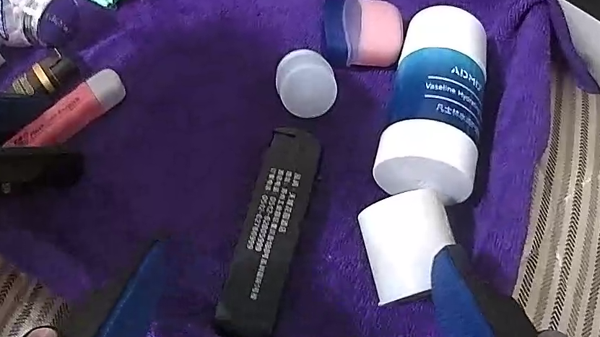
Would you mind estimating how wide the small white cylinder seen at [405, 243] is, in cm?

Around 2.7 centimetres across.

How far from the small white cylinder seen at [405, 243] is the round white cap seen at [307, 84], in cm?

The distance is about 7.3 centimetres.

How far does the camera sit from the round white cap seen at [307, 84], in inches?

That's 6.7 inches.

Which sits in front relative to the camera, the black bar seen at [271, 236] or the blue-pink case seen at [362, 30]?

The black bar, by the look of it.

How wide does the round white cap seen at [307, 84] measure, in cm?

I'd estimate 2.4 centimetres.

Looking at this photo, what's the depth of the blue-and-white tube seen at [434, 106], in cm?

Depth: 14.4 centimetres.

